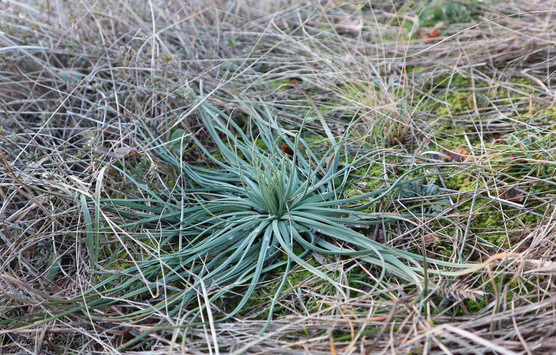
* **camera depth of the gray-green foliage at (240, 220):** 314 millimetres
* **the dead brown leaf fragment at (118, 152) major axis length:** 31 millimetres
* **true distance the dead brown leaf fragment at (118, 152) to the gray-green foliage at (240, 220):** 108 millimetres
